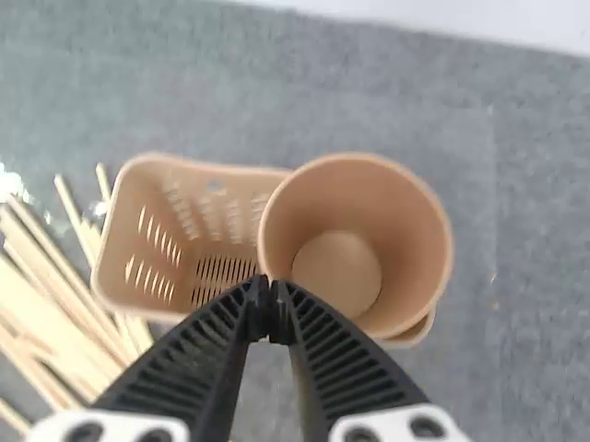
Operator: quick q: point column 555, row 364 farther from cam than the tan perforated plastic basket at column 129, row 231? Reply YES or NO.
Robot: YES
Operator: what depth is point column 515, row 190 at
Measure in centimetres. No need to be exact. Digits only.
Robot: 40
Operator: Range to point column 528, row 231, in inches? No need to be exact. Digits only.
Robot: 15
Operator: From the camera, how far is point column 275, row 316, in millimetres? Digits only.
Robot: 125
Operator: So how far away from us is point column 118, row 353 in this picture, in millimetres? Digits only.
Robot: 316
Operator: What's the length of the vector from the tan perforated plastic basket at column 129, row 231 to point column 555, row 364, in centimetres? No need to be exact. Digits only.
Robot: 35
